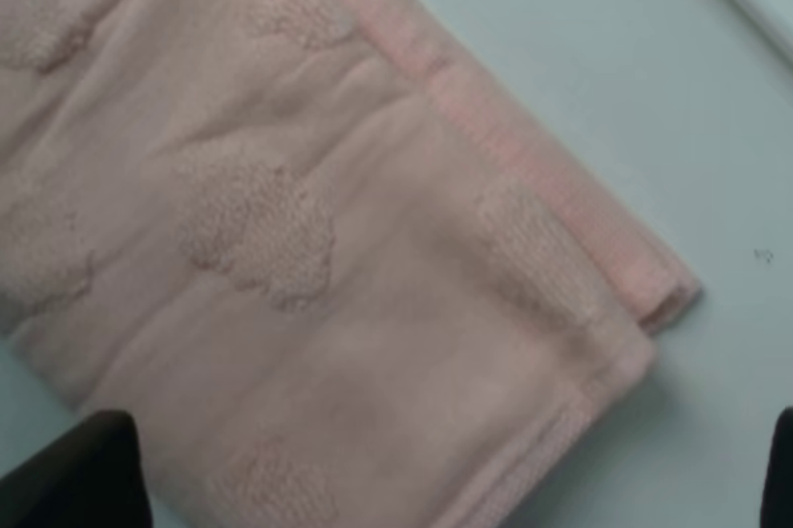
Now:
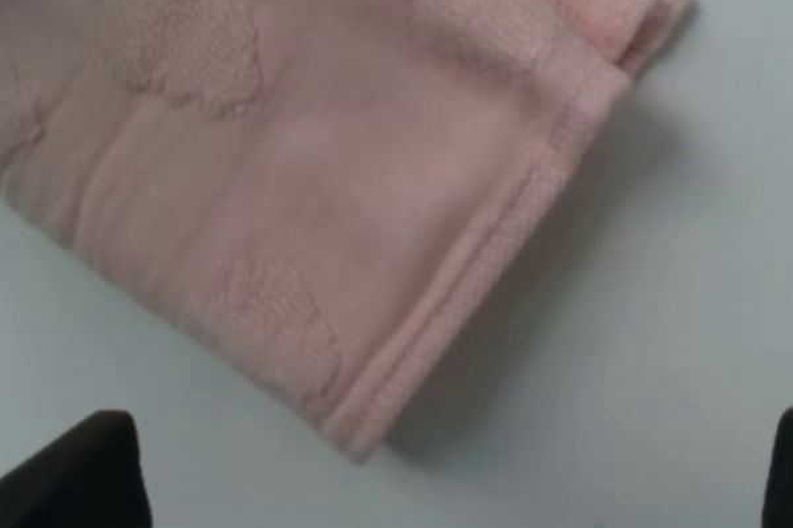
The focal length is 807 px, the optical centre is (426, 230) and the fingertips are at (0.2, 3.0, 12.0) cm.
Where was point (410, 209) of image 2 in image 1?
[445, 428]
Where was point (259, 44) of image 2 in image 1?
[334, 249]
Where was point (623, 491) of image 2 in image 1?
out of view
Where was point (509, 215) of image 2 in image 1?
[536, 448]
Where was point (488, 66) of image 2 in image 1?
[543, 314]
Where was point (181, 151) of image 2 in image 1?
[228, 332]
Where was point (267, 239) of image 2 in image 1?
[295, 433]
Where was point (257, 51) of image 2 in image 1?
[330, 255]
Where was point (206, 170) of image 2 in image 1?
[248, 354]
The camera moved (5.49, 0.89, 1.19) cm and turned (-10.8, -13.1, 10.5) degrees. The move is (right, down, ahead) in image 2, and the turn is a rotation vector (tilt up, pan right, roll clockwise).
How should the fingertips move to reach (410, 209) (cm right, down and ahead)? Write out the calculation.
Same point in image 1: (445, 428)
Lens distortion: small
With the camera's turn undone = (445, 428) rotated by (10.8, 13.1, -10.5) degrees = (653, 253)
Disparity in x = 653 − 410 = 243 px
Pixels from centre = 653 − 426 = 227 px
Depth = (focal length × move right − pixels from centre × move ahead) / disparity = (807 × 5.49 − 227 × 1.19) / 243 = (4430.43 − 270.13) / 243 = 4160.3 / 243 = 17.1 cm
Right of the camera = (x − centre x) × depth / focal length = (410 − 426) × 17.1 / 807 = -0.3 cm
Down from the camera = (y − centre y) × depth / focal length = (209 − 230) × 17.1 / 807 = -0.4 cm
From the fingertips = (right, down, depth) − fingertips = (-0.3, -0.4, 17.1) − (0.2, 3.0, 12.0) = (-0.5, -3.4, 5.1) cm
Would the fingertips close on that exact spot? no
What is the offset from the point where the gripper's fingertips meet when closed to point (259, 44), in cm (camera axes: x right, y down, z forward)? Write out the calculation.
Same point in image 1: (334, 249)
Lens distortion: small
With the camera's turn undone = (334, 249) rotated by (10.8, 13.1, -10.5) degrees = (510, 95)
Disparity in x = 510 − 259 = 251 px
Pixels from centre = 510 − 426 = 84 px
Depth = (focal length × move right − pixels from centre × move ahead) / disparity = (807 × 5.49 − 84 × 1.19) / 251 = (4430.43 − 99.96) / 251 = 4330.47 / 251 = 17.3 cm
Right of the camera = (x − centre x) × depth / focal length = (259 − 426) × 17.3 / 807 = -3.6 cm
Down from the camera = (y − centre y) × depth / focal length = (44 − 230) × 17.3 / 807 = -4.0 cm
From the fingertips = (right, down, depth) − fingertips = (-3.6, -4.0, 17.3) − (0.2, 3.0, 12.0) = (-3.8, -7.0, 5.3) cm
Would the fingertips close on that exact spot? no
